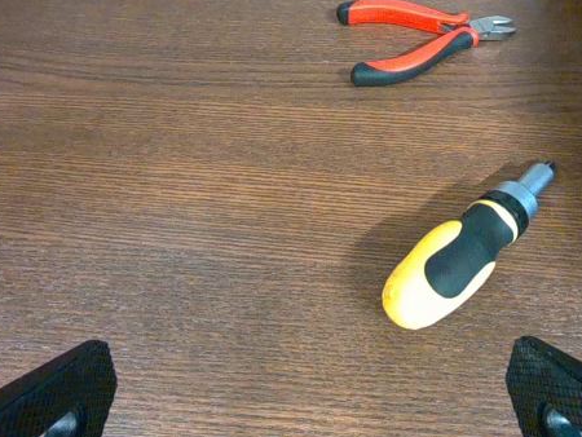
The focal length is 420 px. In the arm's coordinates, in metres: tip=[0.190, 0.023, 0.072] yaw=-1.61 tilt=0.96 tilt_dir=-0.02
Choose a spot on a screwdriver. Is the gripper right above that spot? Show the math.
Screwdriver: pixel (444, 270)
Going straight down, the gripper lands at: (318, 398)
Error right in the picture ≈ 0.049 m
Error up in the picture ≈ 0.043 m
Picture right, in the arm's axes = (cos(yaw), sin(yaw)) = (cos(-1.61), sin(-1.61)) = (-0.039, -0.999)
Picture up, in the arm's axes = (-sin(yaw), cos(yaw)) = (0.999, -0.039)
Move = error right * picture right + error up * picture up = 0.049 * (-0.039, -0.999) + 0.043 * (0.999, -0.039) = (0.041, -0.051) m
Target = tip + move = (0.190, 0.023) + (0.041, -0.051) = (0.231, -0.028) m
Distance to move = sqrt(0.041^2 + (-0.051)^2) = 0.065 m
Lined up (within 0.02 m)? 0.065 >= 0.02, so no
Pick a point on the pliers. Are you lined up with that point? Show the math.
Pliers: pixel (463, 31)
Going straight down, the gripper lands at: (318, 398)
Error right in the picture ≈ 0.088 m
Error up in the picture ≈ 0.202 m
Picture right, in the arm's axes = (cos(yaw), sin(yaw)) = (cos(-1.61), sin(-1.61)) = (-0.039, -0.999)
Picture up, in the arm's axes = (-sin(yaw), cos(yaw)) = (0.999, -0.039)
Move = error right * picture right + error up * picture up = 0.088 * (-0.039, -0.999) + 0.202 * (0.999, -0.039) = (0.198, -0.096) m
Target = tip + move = (0.190, 0.023) + (0.198, -0.096) = (0.388, -0.073) m
Distance to move = sqrt(0.198^2 + (-0.096)^2) = 0.220 m
Lined up (within 0.02 m)? 0.220 >= 0.02, so no
